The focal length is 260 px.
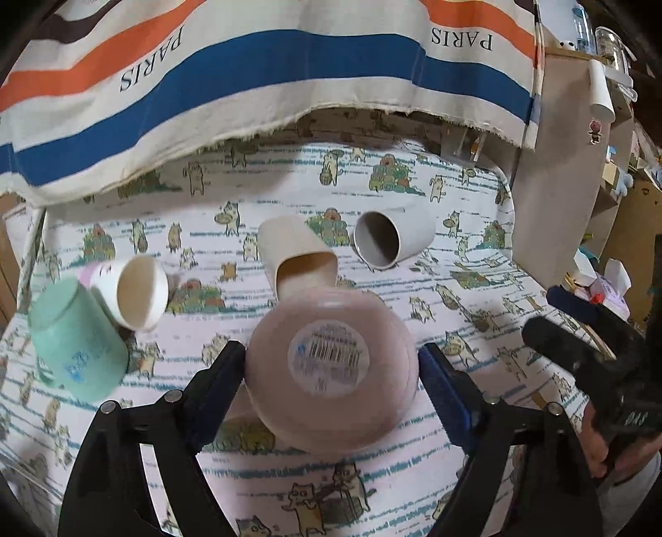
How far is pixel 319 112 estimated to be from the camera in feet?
1.375

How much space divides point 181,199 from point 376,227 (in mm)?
292

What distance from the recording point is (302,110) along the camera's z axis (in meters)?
0.240

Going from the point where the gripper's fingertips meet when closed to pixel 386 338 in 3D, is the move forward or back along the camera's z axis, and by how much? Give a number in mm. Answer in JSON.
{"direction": "back", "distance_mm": 26}

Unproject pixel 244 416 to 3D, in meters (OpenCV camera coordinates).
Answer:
(-0.065, 0.107, 0.165)

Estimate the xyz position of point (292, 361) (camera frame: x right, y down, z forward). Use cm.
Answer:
(-1.5, 3.4, 9.6)

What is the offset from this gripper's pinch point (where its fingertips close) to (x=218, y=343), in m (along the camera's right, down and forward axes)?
(-0.105, 0.030, 0.089)

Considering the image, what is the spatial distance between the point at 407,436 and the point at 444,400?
0.365 feet

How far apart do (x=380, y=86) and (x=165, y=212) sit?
0.338 m

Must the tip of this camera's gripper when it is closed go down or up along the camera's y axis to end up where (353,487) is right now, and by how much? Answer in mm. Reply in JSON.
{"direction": "down", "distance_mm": 108}

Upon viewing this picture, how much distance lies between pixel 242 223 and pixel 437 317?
0.294m

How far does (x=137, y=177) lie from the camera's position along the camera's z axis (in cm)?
26.8

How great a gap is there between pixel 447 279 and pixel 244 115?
13.28 inches

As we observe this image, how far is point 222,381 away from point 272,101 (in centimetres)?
24.0

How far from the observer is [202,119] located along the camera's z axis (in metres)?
0.189

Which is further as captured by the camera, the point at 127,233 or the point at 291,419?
the point at 127,233

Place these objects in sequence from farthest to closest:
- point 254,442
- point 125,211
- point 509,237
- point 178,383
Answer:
point 509,237, point 125,211, point 178,383, point 254,442

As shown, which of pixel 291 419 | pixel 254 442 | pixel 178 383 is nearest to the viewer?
pixel 291 419

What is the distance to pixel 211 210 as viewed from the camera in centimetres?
33.1

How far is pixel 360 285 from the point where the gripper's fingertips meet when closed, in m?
0.191

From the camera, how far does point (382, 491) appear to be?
124 millimetres

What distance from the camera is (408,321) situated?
268 millimetres

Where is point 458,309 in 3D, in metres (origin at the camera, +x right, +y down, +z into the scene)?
(0.161, 0.042, 0.288)

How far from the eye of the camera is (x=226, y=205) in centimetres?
33.5

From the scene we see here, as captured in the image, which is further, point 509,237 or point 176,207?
point 509,237

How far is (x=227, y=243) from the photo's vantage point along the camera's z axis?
13.79 inches
